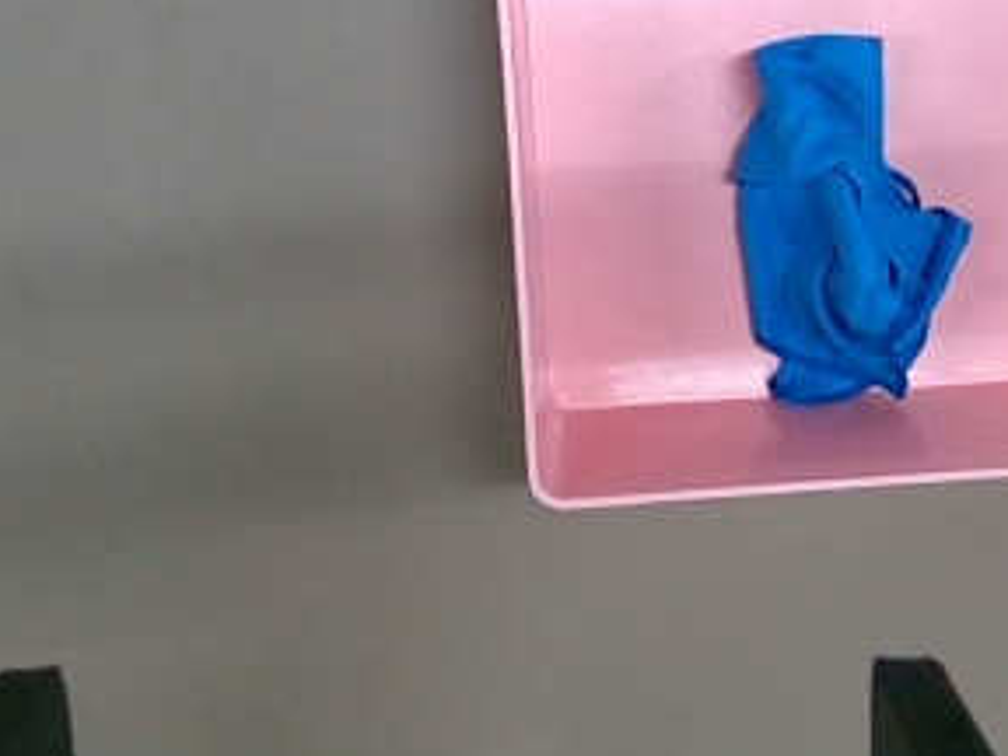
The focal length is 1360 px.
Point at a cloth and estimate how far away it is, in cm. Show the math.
Position in the image: (848, 267)
Opposite edges: (834, 37), (871, 388)
Apparent size = √((871 − 834)² + (388 − 37)²) = 353 px
Physical size ≈ 16.1 cm
Depth = focal length × physical size ÷ apparent size = 1360 × 16.1 ÷ 353 = 62.0 cm
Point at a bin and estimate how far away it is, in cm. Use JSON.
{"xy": [887, 453], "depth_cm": 57.8}
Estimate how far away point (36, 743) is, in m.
0.14
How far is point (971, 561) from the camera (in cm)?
66.0
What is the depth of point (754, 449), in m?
0.59
